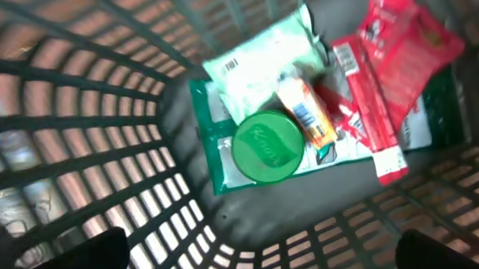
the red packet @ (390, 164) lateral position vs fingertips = 131 mm to the right.
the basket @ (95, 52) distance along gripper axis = 145 mm.
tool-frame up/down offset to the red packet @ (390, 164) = 71 mm down.
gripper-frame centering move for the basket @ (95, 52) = 122 mm to the left, then 42 mm up.
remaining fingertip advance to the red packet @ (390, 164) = 175 mm.
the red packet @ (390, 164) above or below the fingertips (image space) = Above.
